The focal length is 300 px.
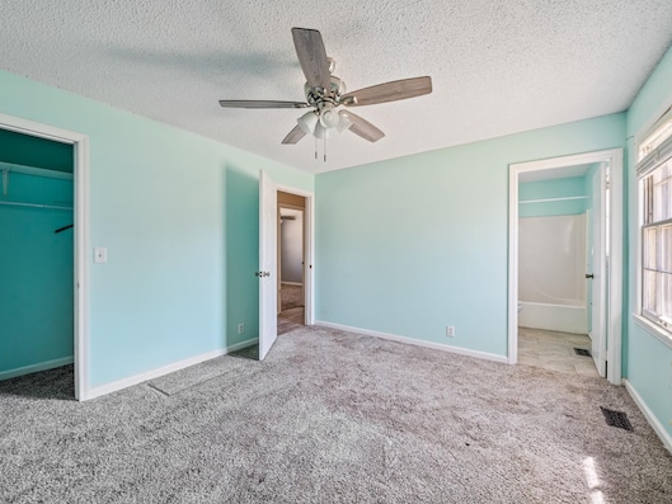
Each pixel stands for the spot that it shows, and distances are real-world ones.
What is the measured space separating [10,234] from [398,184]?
3989 millimetres

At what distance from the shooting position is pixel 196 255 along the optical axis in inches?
122

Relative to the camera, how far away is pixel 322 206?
457cm

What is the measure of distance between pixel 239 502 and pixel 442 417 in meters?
1.40

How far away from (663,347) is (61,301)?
493cm

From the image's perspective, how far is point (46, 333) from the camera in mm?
2921

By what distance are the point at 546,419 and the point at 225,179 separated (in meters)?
3.54

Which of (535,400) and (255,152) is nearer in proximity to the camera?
(535,400)

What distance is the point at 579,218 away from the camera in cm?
450

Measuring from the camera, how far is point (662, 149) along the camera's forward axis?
1.98 metres

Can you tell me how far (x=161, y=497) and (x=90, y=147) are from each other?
244 cm

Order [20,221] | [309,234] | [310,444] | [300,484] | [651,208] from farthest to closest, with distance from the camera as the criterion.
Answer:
1. [309,234]
2. [20,221]
3. [651,208]
4. [310,444]
5. [300,484]

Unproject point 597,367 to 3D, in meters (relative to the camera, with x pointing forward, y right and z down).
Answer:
(2.92, 2.46, 1.09)

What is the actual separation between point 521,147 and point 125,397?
418cm

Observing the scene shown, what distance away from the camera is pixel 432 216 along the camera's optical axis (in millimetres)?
3594

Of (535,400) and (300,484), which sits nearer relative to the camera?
(300,484)

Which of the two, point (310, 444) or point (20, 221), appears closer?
point (310, 444)

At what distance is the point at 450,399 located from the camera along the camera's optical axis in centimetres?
240

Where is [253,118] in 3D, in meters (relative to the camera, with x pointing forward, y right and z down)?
(2.65, -0.73, -1.17)

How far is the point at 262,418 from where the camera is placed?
208cm

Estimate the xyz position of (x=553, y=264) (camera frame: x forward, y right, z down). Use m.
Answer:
(4.71, 3.30, 0.19)

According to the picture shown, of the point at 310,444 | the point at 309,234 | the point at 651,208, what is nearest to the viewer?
the point at 310,444

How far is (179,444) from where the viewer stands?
1.78 m
